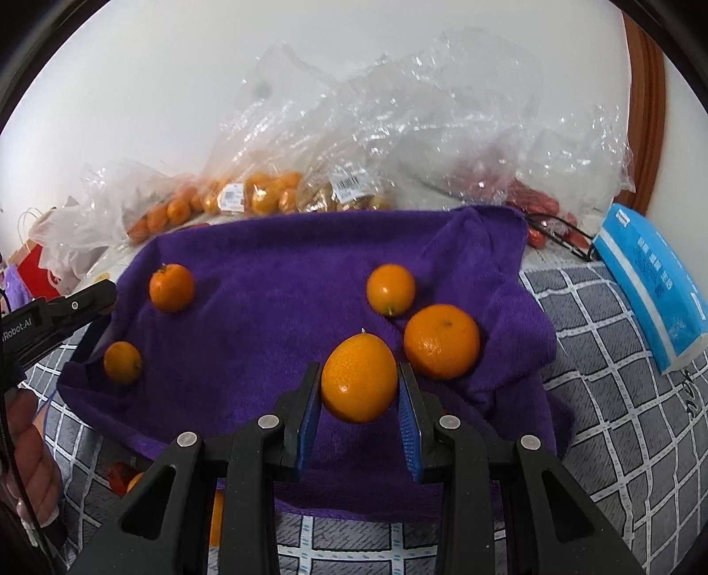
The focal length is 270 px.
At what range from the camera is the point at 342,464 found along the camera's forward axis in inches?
4.52

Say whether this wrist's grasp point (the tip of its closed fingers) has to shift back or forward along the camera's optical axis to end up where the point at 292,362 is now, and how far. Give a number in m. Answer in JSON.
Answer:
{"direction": "forward", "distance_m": 0.030}

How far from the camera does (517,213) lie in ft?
0.658

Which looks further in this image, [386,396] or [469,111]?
[469,111]

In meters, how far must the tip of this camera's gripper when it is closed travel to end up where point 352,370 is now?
0.029

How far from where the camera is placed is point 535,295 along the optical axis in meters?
0.185

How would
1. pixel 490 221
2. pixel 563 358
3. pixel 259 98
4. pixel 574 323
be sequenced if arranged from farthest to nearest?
pixel 259 98 → pixel 490 221 → pixel 574 323 → pixel 563 358

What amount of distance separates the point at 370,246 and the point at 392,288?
7.4 cm

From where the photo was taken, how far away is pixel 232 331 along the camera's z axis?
7.06 inches

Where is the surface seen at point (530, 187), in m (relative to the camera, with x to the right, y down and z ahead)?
(0.203, -0.136, 0.256)

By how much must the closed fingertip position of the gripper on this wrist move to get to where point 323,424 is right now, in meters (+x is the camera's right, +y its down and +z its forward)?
(-0.019, 0.027, 0.001)

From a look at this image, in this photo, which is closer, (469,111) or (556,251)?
(469,111)

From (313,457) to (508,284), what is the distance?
14.2 centimetres

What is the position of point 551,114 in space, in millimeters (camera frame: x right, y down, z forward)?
(286, -278, 256)

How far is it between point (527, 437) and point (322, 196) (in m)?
0.277

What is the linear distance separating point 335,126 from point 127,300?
0.955ft

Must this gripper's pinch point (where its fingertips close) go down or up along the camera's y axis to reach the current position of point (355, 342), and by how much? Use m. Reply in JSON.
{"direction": "up", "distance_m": 0.019}

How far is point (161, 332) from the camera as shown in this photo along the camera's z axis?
0.597 feet

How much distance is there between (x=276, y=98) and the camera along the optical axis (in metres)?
0.254

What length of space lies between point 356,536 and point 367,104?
0.355 m

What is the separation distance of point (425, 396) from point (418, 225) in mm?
157

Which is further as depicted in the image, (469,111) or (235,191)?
(235,191)

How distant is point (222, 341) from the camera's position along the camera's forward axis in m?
0.174

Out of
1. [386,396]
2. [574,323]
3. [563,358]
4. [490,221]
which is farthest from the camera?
[490,221]

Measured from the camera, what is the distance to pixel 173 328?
0.184m

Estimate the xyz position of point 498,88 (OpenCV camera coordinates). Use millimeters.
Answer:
(104, -160, 136)

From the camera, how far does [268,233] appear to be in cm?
23.4
